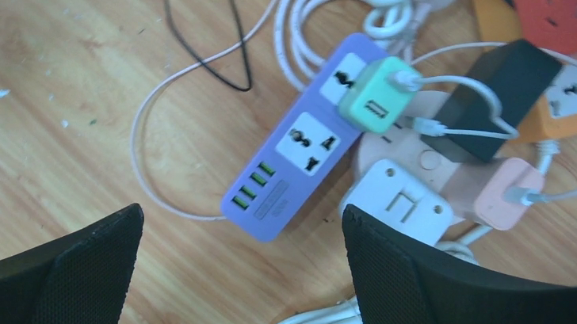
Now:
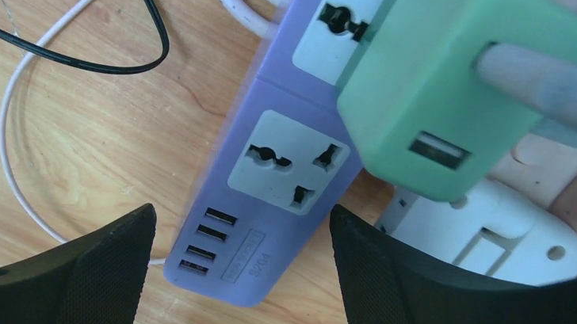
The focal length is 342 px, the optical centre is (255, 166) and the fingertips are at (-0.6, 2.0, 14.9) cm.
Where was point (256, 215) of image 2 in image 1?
[286, 171]
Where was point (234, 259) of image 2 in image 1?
[265, 201]
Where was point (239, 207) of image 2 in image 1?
[278, 165]
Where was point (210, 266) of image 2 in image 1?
[250, 204]
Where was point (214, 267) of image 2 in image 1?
[252, 205]
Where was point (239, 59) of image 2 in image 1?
[284, 102]
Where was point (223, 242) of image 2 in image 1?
[262, 187]
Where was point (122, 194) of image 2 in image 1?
[193, 168]
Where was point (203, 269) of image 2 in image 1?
[245, 206]
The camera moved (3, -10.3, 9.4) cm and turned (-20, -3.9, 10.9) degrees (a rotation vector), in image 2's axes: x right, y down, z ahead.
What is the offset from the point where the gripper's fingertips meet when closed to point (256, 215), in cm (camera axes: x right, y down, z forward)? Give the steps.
Match in image 1: (286, 171)
Lens distortion: small
With the camera's turn undone = (286, 171) rotated by (20, 3.9, -10.9) degrees = (301, 38)
Shift in y = 38 - 215 = -177 px
Pixels from centre = 38 - 166 = -128 px
Depth = (focal length * move down - pixels from centre * move ahead) / shift = (342 * (-10.3) - (-128) * 9.4) / (-177) = (-3522.6 - (-1203.2)) / (-177) = -2319.4 / (-177) = 13.1 cm
Right of the camera = (x - centre x) * depth / focal length = (256 - 255) * 13.1 / 342 = 0.0 cm
Down from the camera = (y - centre y) * depth / focal length = (215 - 166) * 13.1 / 342 = 1.9 cm
Offset = (right, down, depth) - fingertips = (0.0, 1.9, 13.1) - (-0.6, 2.0, 14.9) = (0.6, -0.1, -1.8) cm
Between the fingers? maybe
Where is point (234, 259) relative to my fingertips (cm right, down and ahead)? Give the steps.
Match in image 1: (265, 201)
Lens distortion: small
With the camera's turn undone = (265, 201) rotated by (20, 3.9, -10.9) degrees = (284, 75)
Shift in y = 75 - 259 = -184 px
Pixels from centre = 75 - 166 = -91 px
Depth = (focal length * move down - pixels from centre * move ahead) / shift = (342 * (-10.3) - (-91) * 9.4) / (-184) = (-3522.6 - (-855.4)) / (-184) = -2667.2 / (-184) = 14.5 cm
Right of the camera = (x - centre x) * depth / focal length = (234 - 255) * 14.5 / 342 = -0.9 cm
Down from the camera = (y - centre y) * depth / focal length = (259 - 166) * 14.5 / 342 = 3.9 cm
Offset = (right, down, depth) - fingertips = (-0.9, 3.9, 14.5) - (-0.6, 2.0, 14.9) = (-0.3, 1.9, -0.4) cm
Between the fingers? maybe
